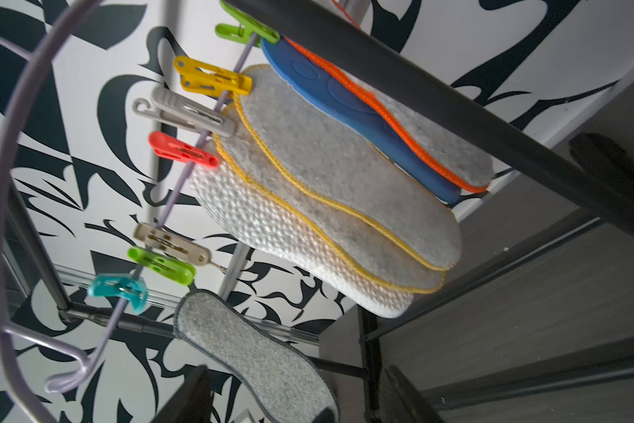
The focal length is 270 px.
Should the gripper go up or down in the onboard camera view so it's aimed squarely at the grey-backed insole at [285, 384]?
down
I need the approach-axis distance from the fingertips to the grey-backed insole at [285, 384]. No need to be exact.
about 7 in
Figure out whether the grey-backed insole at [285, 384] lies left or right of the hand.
left
